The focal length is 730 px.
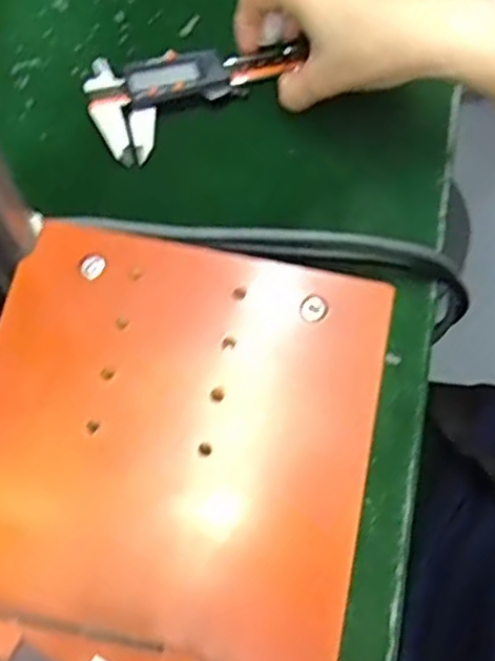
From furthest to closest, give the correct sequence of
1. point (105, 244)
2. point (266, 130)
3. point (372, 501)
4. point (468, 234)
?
point (468, 234), point (266, 130), point (372, 501), point (105, 244)

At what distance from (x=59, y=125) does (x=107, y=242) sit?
0.590ft

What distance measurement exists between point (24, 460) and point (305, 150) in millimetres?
260

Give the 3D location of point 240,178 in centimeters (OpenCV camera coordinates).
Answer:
(-0.4, -8.7, 42.1)

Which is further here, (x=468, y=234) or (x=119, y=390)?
(x=468, y=234)

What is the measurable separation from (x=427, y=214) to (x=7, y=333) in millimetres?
252

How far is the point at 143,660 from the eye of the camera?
21.5 cm

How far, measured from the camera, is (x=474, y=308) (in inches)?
48.22

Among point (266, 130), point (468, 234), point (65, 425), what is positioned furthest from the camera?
point (468, 234)

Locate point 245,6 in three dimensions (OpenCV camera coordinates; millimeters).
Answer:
(-1, -181, 418)

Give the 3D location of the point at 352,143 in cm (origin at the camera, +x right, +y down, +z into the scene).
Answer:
(6.1, -10.8, 42.9)

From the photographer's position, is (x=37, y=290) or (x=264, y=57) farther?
(x=264, y=57)

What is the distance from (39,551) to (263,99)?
30.1cm

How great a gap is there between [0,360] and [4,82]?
0.812 ft

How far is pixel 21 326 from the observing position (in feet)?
0.87

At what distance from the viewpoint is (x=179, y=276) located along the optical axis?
274 millimetres

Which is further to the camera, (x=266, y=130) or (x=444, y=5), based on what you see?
(x=266, y=130)

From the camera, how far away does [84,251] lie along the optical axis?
10.87 inches

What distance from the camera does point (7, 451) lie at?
9.79 inches

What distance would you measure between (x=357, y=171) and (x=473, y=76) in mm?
87

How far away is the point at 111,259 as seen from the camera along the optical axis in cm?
27.6

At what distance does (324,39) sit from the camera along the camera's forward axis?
0.38 m

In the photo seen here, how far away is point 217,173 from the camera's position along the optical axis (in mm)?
422
